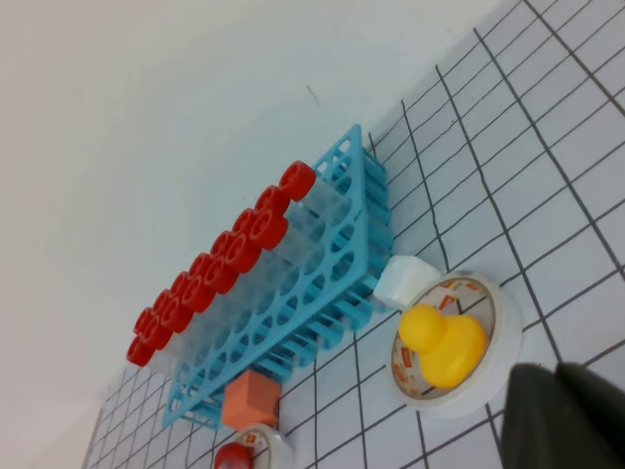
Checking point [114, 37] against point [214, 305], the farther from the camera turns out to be point [114, 37].
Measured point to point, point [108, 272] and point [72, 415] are 36.4 cm apart.
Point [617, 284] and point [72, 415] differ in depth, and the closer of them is point [617, 284].
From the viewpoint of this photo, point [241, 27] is 62.6 cm away.
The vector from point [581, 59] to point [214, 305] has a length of 35.5 cm.
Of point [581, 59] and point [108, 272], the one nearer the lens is point [581, 59].
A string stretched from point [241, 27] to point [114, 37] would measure 13.2 cm.
